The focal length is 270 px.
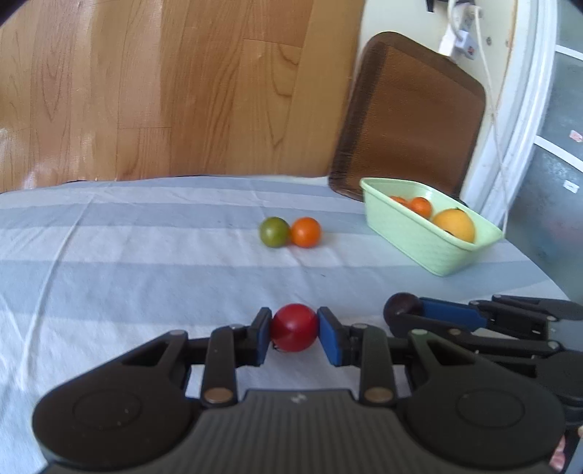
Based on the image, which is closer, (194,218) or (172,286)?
(172,286)

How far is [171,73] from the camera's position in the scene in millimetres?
295

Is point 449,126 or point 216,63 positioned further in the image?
point 449,126

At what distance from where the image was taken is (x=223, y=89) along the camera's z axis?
33.9cm

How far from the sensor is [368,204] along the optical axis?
32.6 centimetres

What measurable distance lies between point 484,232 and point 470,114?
1.105ft

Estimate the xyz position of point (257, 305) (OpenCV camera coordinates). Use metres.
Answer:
(-0.029, 0.039, 0.189)

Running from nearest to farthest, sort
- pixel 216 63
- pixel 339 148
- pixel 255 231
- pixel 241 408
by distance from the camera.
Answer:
pixel 241 408
pixel 255 231
pixel 216 63
pixel 339 148

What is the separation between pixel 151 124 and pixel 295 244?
0.287 m

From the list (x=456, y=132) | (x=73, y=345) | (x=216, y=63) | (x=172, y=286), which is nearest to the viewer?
(x=73, y=345)

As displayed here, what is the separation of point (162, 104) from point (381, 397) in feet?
1.381

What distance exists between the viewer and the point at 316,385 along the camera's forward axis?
0.475ft

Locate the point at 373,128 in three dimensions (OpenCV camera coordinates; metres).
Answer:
(0.132, -0.215, 0.433)

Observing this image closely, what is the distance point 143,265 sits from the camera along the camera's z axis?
0.193m

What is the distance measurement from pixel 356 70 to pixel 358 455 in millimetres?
477

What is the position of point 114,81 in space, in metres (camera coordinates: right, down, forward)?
(-0.267, -0.246, 0.267)

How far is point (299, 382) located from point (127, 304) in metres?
0.125

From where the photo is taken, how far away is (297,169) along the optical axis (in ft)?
1.497

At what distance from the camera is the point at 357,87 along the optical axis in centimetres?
37.6

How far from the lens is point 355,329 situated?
0.110 metres

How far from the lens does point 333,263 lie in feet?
0.823

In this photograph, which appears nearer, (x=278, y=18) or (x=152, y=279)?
(x=152, y=279)

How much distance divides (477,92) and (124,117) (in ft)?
2.265
